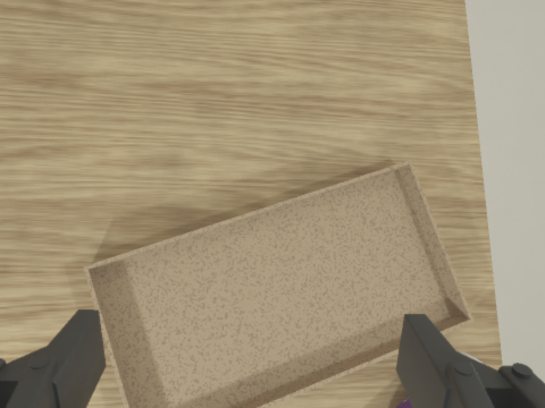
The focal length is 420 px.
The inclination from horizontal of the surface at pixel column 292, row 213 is 0 degrees.
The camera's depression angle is 76 degrees.
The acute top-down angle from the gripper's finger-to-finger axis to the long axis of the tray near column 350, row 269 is 20 degrees.
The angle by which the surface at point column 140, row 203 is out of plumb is 90 degrees.
